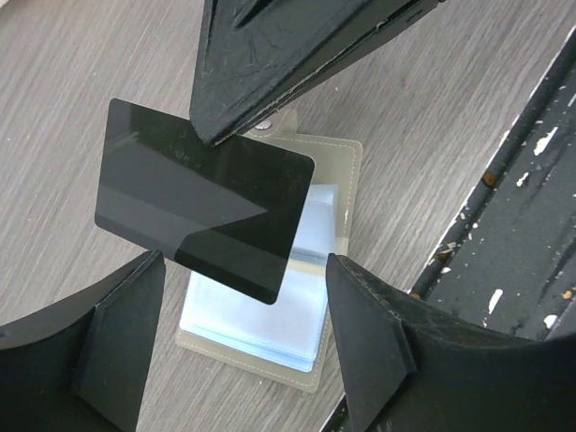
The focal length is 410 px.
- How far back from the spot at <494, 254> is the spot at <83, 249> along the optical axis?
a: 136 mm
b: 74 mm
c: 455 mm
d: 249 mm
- b
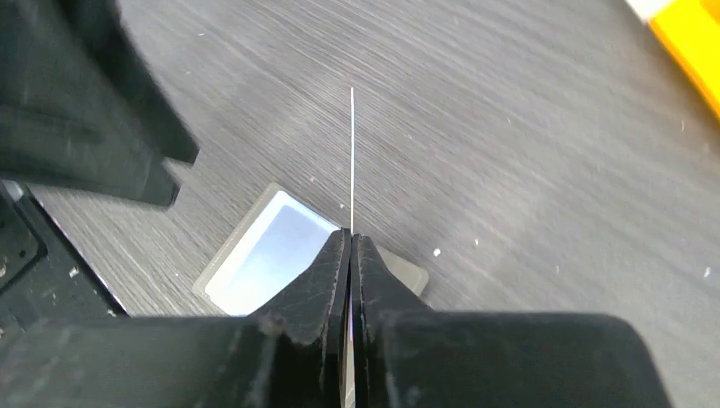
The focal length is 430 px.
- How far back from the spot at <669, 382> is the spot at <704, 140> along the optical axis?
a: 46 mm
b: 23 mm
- a
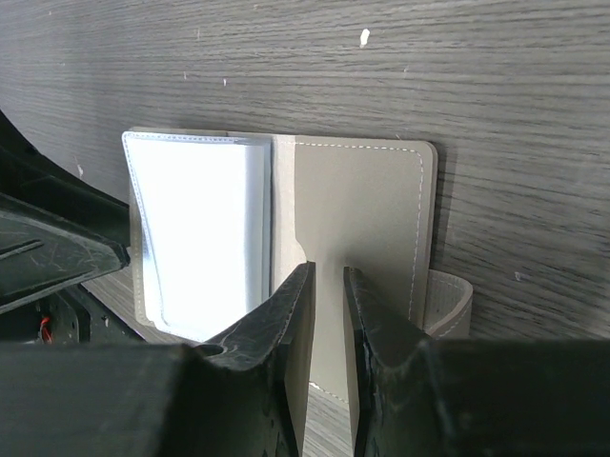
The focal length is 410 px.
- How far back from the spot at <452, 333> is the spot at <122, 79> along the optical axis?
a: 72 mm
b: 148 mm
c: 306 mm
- b
